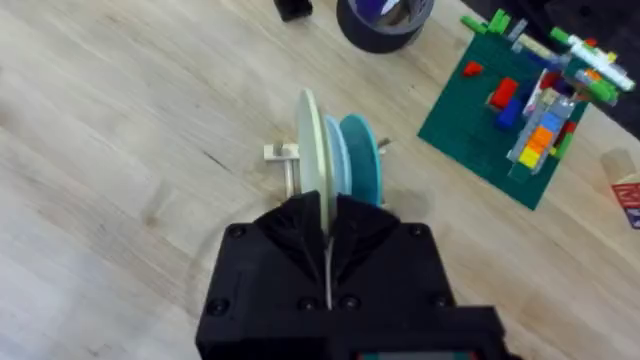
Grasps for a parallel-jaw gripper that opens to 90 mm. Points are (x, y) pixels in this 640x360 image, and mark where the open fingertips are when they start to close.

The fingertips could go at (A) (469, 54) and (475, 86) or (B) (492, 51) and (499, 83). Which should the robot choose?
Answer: A

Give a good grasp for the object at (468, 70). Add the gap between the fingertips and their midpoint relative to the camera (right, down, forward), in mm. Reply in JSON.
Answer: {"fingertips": [[468, 86], [473, 57]], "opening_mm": 36, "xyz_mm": [167, -117, 416]}

